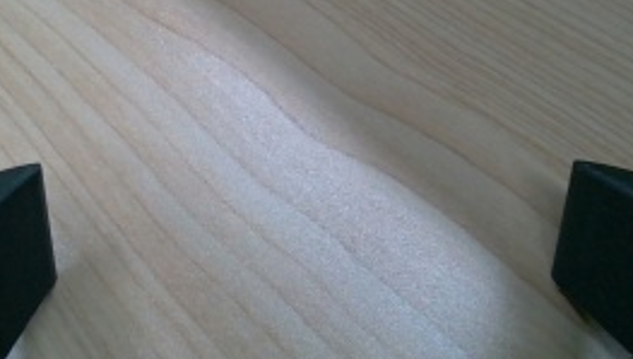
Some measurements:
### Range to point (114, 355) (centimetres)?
Somewhere near 12.2 centimetres.

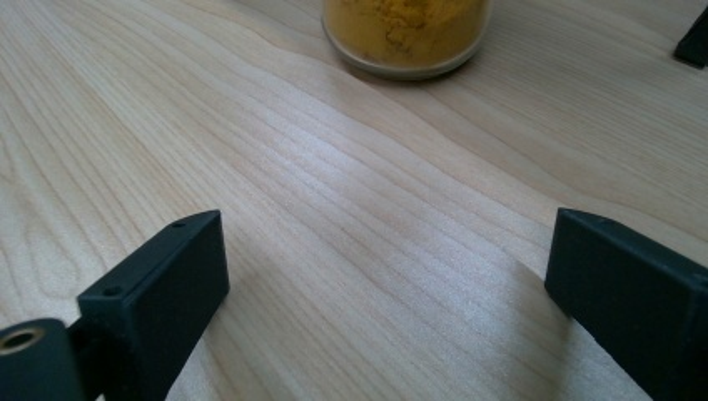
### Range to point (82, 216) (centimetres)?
Somewhere near 15.3 centimetres.

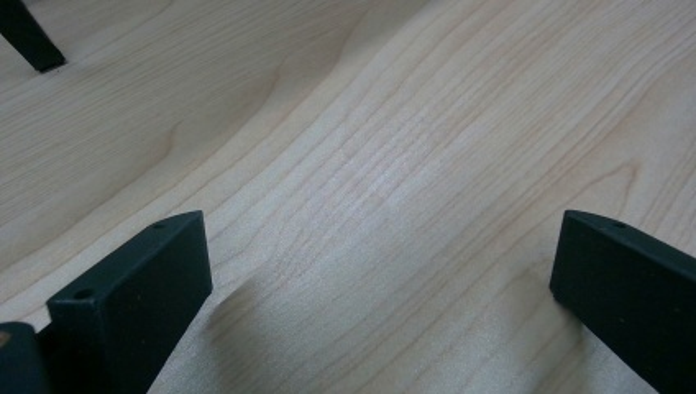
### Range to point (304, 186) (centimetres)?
Somewhere near 18.1 centimetres.

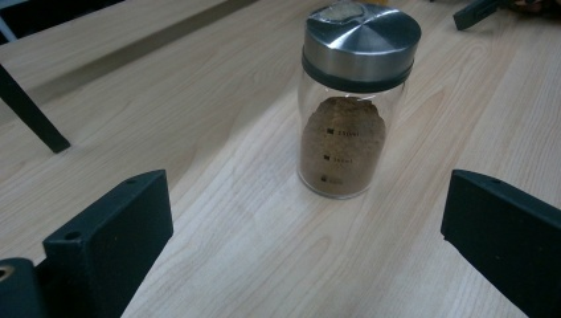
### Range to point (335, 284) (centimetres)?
Somewhere near 18.2 centimetres.

